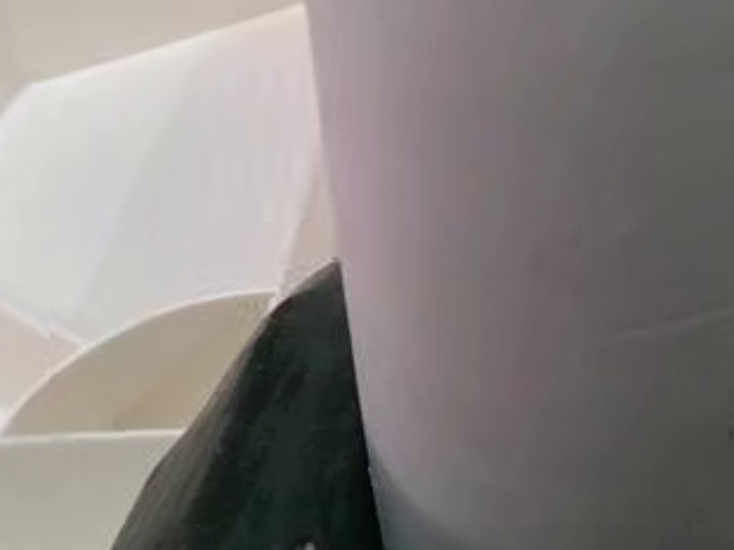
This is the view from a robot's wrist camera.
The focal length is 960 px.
**For this image, determine the depth of the spot at pixel (357, 152).**
0.055m

**For this image, determine the depth of the spot at pixel (265, 334).**
0.072m

**For this image, determine the depth of the spot at pixel (421, 277).**
0.054m

**For this image, determine the depth of the spot at pixel (164, 249).**
0.191m

**For this image, determine the depth of the spot at pixel (81, 201).**
0.212m

**For this image, determine the depth of the spot at pixel (182, 463).**
0.066m

**The spot at pixel (265, 334) to the spot at pixel (258, 395), how far?**
0.006m

